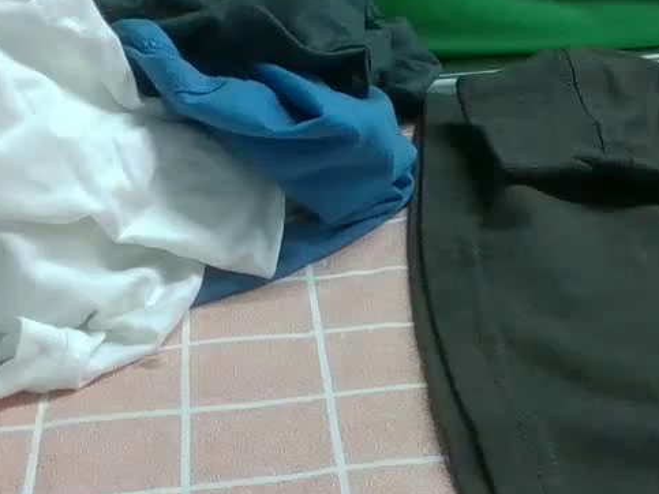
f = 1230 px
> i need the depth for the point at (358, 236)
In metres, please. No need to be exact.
I'd say 0.49 m.
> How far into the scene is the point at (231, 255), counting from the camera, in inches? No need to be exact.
The camera is 18 in from the point at (231, 255).
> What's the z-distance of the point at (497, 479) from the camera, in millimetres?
Its depth is about 358 mm.
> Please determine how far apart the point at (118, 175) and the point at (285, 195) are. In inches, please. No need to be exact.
It's about 3 in.
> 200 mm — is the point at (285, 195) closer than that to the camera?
No
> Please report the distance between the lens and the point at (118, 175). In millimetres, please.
The depth is 427 mm.
